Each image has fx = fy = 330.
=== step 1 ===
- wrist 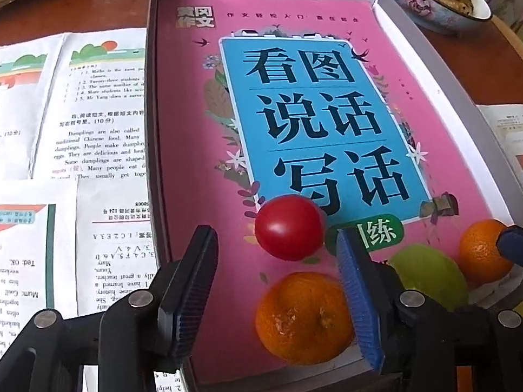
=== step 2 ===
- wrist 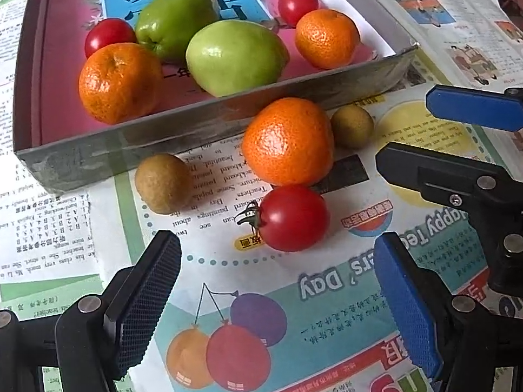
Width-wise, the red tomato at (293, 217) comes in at 3 centimeters.
